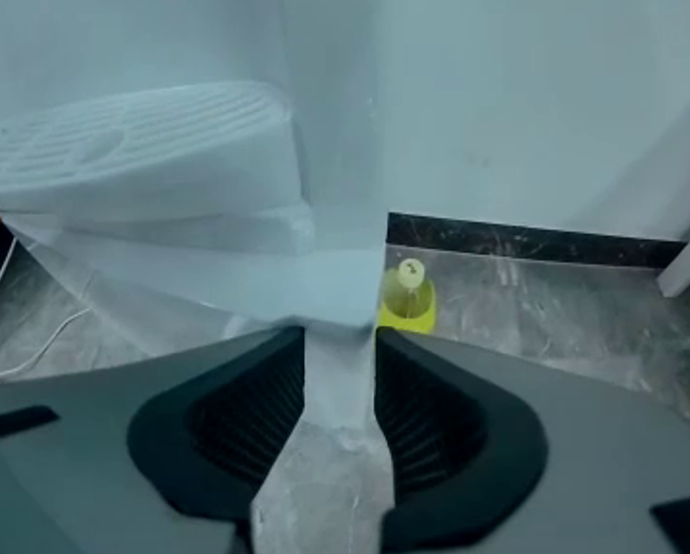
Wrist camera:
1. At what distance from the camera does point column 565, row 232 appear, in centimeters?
It's about 50.5 cm away.
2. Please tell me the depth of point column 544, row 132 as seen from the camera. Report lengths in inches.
Around 13.4 in.
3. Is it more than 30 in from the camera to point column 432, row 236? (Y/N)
N.
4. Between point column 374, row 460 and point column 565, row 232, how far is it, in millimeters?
Close to 534 mm.
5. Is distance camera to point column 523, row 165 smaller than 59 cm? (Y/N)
Y.
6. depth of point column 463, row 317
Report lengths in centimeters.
The depth is 53.3 cm.
